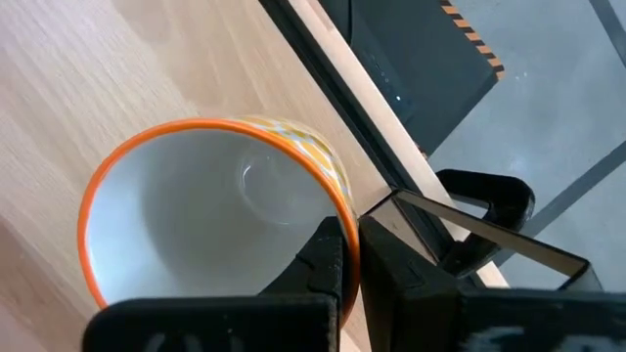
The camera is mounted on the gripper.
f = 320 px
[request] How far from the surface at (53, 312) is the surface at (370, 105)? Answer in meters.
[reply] 0.279 m.
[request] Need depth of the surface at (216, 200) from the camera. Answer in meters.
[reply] 0.153 m.
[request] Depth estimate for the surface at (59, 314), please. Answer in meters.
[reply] 0.232 m.
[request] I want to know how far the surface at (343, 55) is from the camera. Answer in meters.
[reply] 0.231 m.
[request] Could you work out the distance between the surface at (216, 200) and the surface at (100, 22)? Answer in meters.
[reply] 0.131 m.
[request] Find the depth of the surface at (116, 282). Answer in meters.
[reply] 0.111 m.
